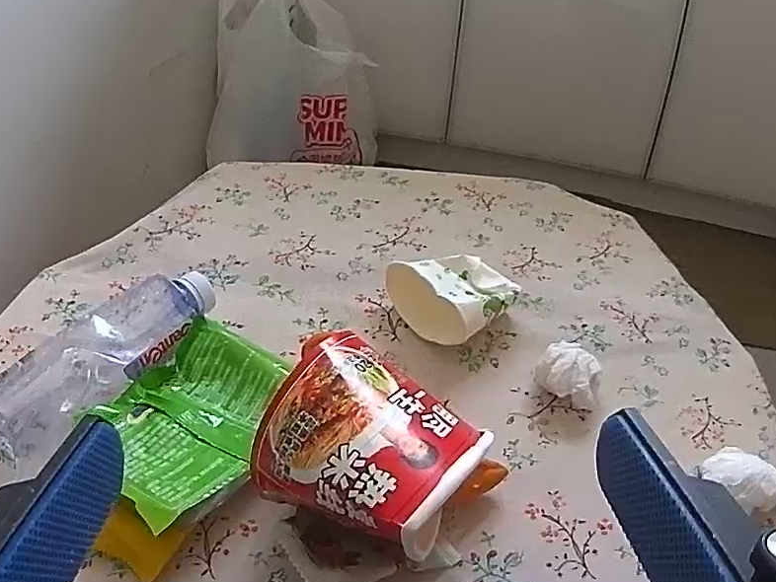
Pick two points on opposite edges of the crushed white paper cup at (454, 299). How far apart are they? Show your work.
Real size ≈ 9.3 cm
Endpoints: (395, 307), (518, 292)
Size in pixels = sqrt((518 - 395)^2 + (307 - 292)^2) = 124 px
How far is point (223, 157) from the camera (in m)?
0.991
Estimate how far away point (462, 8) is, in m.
1.010
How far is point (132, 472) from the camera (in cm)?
29.0
